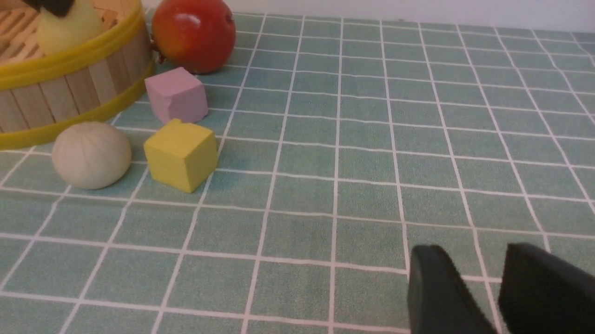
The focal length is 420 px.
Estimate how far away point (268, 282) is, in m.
0.257
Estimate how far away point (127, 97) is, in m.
0.377
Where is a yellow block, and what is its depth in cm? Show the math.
Pixel: (180, 147)
Opposite edges: (146, 141), (215, 167)
Span in pixels = sqrt((215 - 146)^2 + (167 - 141)^2) = 74 px
Real span: about 5.3 cm
Depth = focal length * real span / span in pixels = 420 * 5.3 / 74 = 30.1 cm
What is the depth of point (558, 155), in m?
0.359
